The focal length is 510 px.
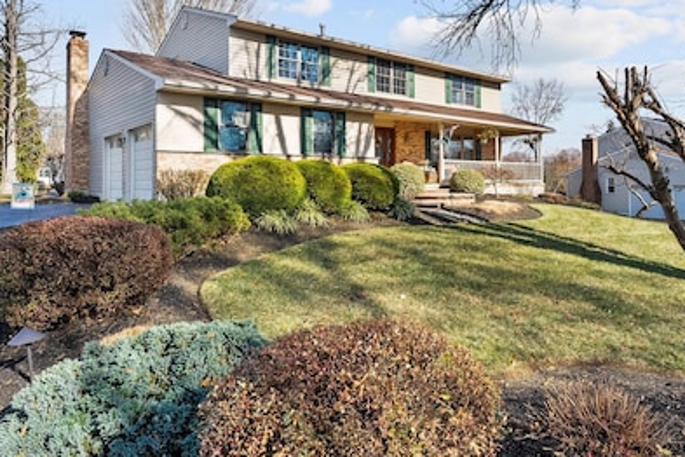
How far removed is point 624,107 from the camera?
149 cm

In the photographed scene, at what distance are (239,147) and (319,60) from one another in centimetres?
472

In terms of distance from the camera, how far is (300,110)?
15.3 meters

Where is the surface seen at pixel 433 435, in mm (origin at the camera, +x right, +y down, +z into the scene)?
(373, 814, 2101)

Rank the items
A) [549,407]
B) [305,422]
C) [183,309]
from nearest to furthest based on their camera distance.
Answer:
[305,422]
[549,407]
[183,309]

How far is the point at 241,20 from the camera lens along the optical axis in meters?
15.0

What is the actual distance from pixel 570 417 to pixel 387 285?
4.55 m

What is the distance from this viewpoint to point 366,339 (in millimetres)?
2615

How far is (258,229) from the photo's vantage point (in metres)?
10.7

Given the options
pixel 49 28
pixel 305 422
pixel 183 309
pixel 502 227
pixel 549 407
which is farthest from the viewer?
pixel 49 28

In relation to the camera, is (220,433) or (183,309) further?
(183,309)

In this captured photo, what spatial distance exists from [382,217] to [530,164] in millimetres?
9947

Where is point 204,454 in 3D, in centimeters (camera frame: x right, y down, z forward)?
(-53, 89, 225)

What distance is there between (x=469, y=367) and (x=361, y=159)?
564 inches

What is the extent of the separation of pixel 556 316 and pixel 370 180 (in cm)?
767

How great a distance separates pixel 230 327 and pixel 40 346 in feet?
8.28

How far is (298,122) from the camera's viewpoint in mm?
15369

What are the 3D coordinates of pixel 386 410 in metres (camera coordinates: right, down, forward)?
(0.19, 0.72, 2.13)

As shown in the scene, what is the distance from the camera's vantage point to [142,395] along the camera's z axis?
3449 mm

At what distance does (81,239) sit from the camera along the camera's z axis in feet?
18.1

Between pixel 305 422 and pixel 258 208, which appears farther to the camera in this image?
pixel 258 208

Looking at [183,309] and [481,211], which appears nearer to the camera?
[183,309]

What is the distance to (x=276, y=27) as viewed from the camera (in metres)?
15.7
